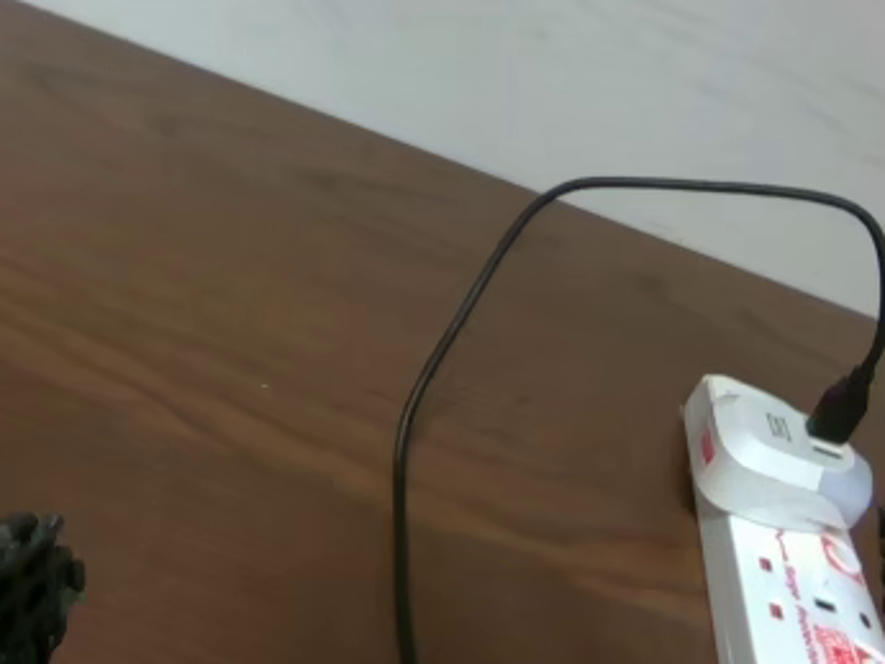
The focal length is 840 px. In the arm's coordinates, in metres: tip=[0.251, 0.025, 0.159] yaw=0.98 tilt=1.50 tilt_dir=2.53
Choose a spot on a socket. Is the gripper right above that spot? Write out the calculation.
Socket: at (804, 606)
Going straight down, the gripper lands: below the image
Gap right in the image ~ 0.181 m
Gap up in the image ~ 0.145 m
Image right, in the arm's axes = (cos(yaw), sin(yaw)) = (cos(0.98), sin(0.98)) = (0.557, 0.830)
Image up, in the arm's axes = (-sin(yaw), cos(yaw)) = (-0.830, 0.557)
Move = gap right * image right + gap up * image up = 0.181 * (0.557, 0.830) + 0.145 * (-0.830, 0.557) = (-0.020, 0.231) m
Goal = tip + move = (0.251, 0.025) + (-0.020, 0.231) = (0.231, 0.256) m
Length of the move = sqrt((-0.020)**2 + 0.231**2) = 0.232 m
Lined up (within 0.02 m)? 0.232 >= 0.02, so no
